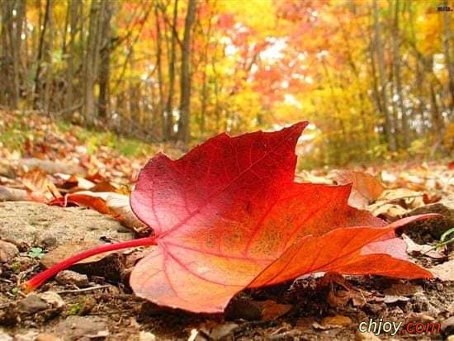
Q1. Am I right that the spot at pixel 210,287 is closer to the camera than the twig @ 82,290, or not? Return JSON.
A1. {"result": true}

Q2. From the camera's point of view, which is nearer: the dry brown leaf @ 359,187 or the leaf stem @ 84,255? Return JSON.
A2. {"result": "leaf stem"}

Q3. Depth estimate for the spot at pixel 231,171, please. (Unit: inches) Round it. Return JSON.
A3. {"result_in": 9}

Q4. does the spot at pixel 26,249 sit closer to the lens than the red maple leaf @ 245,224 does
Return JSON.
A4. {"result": false}

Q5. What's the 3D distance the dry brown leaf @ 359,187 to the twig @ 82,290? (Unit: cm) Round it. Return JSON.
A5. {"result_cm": 19}

